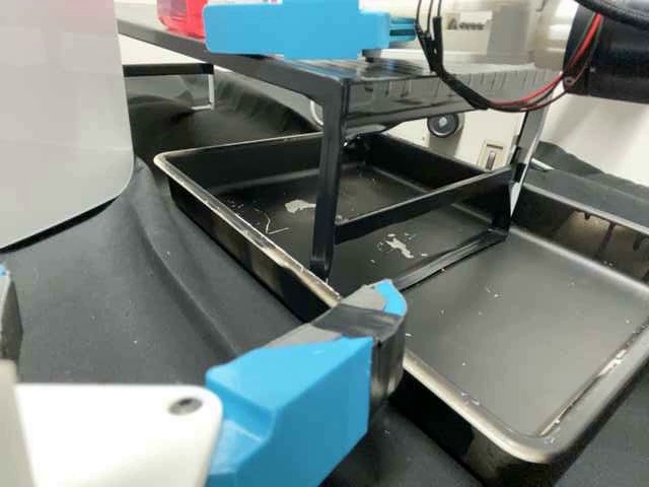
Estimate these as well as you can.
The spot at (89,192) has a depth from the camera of 38 cm.
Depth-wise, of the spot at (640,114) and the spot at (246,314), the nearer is the spot at (246,314).
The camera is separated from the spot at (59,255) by 33 cm.
